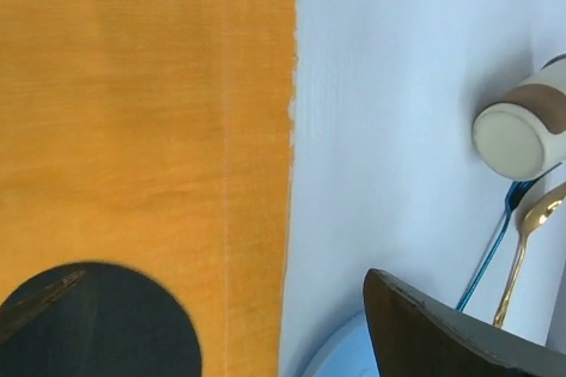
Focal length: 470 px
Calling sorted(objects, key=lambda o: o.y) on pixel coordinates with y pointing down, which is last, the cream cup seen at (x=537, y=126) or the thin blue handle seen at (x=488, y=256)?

the thin blue handle

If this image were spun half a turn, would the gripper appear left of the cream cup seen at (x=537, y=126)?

no

